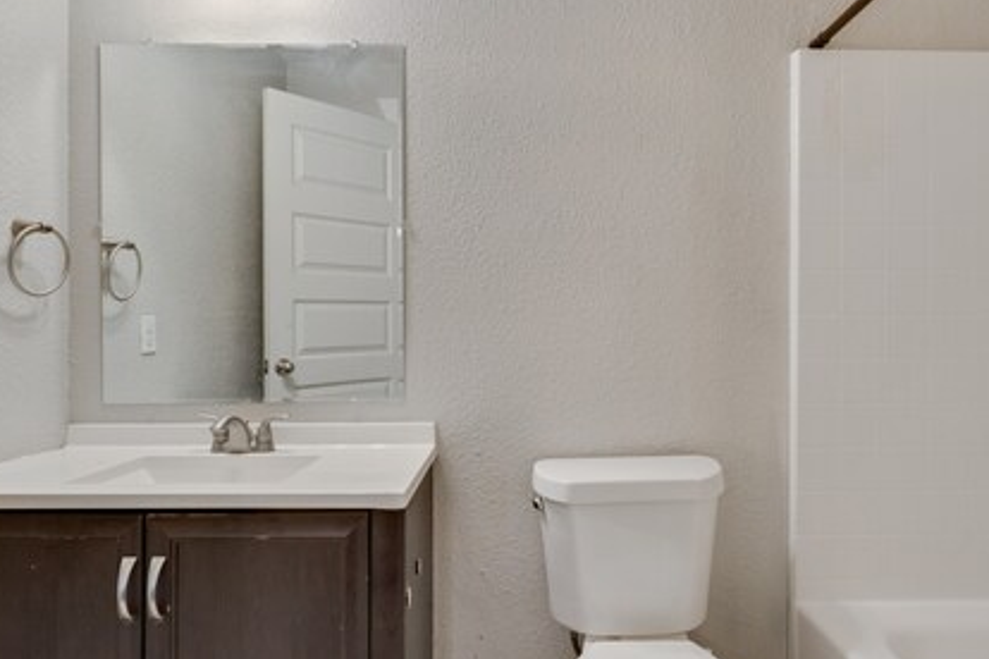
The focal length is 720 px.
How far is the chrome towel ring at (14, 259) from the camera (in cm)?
160.2
